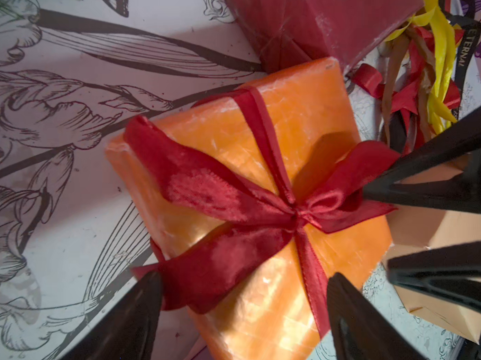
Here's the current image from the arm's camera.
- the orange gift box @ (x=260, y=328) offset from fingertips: 0.7 cm to the right, 2.7 cm down, 0.1 cm back
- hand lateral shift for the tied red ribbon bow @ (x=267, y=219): 0.9 cm to the right
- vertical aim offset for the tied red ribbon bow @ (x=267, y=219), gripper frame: 1.8 cm up
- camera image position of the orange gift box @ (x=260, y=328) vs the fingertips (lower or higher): lower
